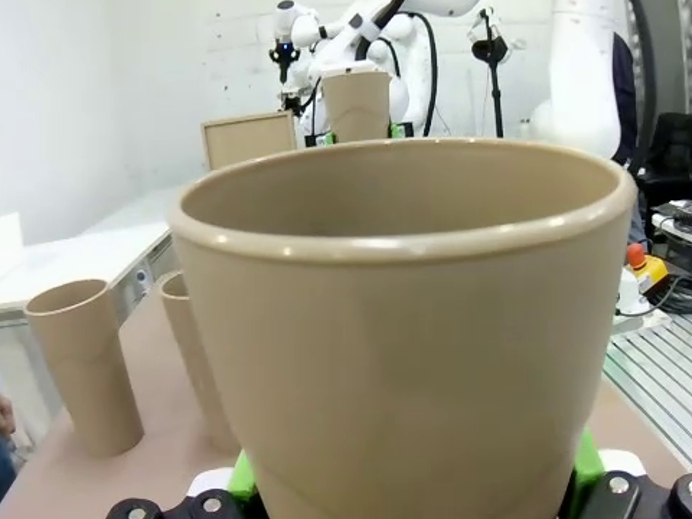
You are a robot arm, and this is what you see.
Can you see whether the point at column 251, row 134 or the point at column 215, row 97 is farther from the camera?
point at column 215, row 97
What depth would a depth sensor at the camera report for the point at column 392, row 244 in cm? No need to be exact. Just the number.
6
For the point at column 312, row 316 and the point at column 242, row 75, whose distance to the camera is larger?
point at column 242, row 75
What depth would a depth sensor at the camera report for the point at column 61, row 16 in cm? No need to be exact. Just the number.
220
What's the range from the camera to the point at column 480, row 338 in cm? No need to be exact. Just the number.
6
